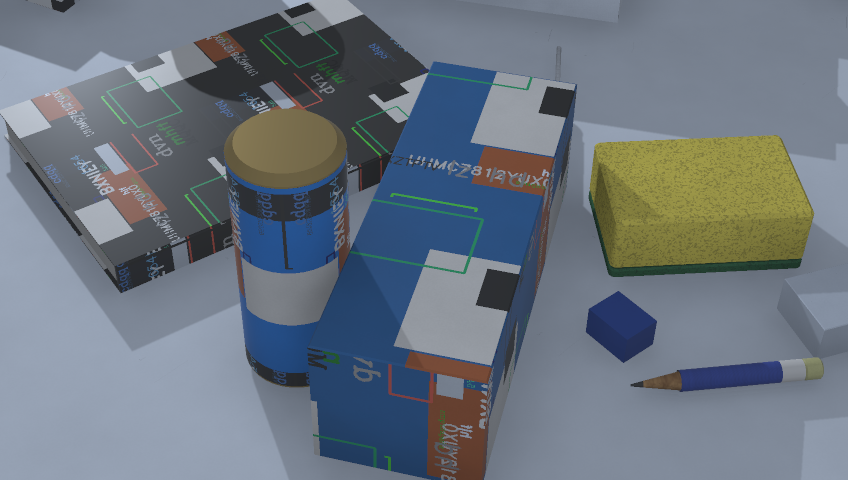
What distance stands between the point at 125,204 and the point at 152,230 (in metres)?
0.027

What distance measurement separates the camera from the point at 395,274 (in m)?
0.615

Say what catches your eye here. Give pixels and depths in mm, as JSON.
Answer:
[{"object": "box", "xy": [443, 277], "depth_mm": 614}, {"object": "book", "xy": [179, 117], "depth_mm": 788}]

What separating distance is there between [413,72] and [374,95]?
1.29 inches

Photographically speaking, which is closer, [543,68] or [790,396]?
[790,396]

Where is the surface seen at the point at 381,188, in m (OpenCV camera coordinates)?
(-0.020, -0.025, 0.659)

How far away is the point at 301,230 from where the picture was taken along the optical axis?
59.0 centimetres

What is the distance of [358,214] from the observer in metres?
0.756

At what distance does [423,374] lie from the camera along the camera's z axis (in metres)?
0.575

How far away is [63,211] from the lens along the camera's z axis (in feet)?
2.472

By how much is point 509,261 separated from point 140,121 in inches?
10.64

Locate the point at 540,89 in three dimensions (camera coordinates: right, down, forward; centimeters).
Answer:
(6.1, -7.9, 72.0)

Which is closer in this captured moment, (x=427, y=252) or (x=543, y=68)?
(x=427, y=252)

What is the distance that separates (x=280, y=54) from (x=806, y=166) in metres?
0.320

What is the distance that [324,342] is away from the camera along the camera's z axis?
58.4 cm

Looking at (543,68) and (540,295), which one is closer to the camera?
(540,295)

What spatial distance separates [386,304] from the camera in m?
0.601

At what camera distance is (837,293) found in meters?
0.683
